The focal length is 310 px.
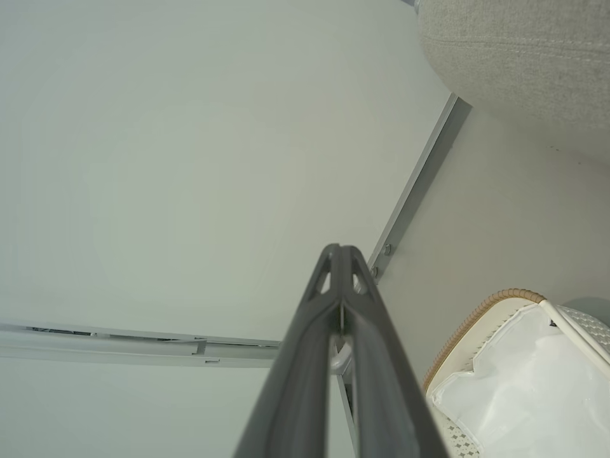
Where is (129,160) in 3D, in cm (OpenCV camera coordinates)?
(-34.1, -13.4, 63.3)

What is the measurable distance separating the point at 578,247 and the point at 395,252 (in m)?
0.484

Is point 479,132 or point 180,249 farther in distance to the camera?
point 180,249

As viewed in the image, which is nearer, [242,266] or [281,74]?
[281,74]

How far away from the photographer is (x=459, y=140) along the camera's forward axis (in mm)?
698

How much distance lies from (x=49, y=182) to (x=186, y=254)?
11.73 inches

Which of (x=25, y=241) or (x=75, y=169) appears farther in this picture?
(x=25, y=241)

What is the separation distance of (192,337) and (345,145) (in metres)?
0.692

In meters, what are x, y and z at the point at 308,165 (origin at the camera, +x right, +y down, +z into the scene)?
(0.009, -0.141, 0.692)

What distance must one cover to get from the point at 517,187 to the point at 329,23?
0.448 m

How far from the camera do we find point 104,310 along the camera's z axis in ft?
2.730

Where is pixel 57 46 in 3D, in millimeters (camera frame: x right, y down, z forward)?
(-399, -295, 513)

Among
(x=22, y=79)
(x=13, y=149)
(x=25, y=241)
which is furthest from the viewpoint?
(x=25, y=241)

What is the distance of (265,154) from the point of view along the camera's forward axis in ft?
2.193

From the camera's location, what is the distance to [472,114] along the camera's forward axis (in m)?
0.672

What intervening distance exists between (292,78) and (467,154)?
0.408m

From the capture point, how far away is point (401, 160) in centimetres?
71.0

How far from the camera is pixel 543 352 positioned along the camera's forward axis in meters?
0.390

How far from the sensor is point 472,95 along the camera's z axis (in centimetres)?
31.0

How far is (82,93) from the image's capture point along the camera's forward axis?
556 mm

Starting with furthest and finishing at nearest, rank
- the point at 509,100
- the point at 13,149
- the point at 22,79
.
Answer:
the point at 13,149, the point at 22,79, the point at 509,100

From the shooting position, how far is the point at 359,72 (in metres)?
0.601

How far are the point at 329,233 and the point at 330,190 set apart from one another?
0.403ft
